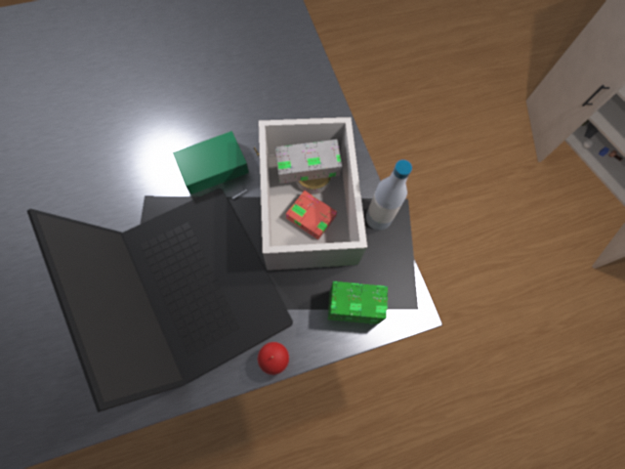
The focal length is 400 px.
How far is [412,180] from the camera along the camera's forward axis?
75.31 inches

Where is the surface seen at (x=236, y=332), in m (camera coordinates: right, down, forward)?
(-0.153, 0.199, 0.820)

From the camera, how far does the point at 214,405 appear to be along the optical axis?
1.537 m

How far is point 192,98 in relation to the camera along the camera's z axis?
1.032 meters

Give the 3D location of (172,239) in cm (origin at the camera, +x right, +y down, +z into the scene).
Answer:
(-30.6, 1.2, 88.3)

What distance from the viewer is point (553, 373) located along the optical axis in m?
1.626

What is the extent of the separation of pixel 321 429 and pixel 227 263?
961mm

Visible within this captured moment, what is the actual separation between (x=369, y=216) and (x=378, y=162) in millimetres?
1102

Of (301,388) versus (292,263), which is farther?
(301,388)

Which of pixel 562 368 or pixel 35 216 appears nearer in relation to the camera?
pixel 35 216

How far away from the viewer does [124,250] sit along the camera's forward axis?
0.853m

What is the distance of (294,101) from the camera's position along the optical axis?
40.99 inches

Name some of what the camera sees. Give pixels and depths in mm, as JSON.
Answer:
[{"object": "bottle", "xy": [389, 196], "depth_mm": 782}, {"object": "box", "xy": [311, 215], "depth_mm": 896}]

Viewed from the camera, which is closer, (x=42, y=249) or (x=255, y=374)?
(x=42, y=249)

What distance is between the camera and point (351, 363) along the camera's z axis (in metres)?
1.610

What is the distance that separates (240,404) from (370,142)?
130.5 centimetres

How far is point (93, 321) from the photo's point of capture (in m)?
0.658

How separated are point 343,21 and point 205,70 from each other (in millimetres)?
1478
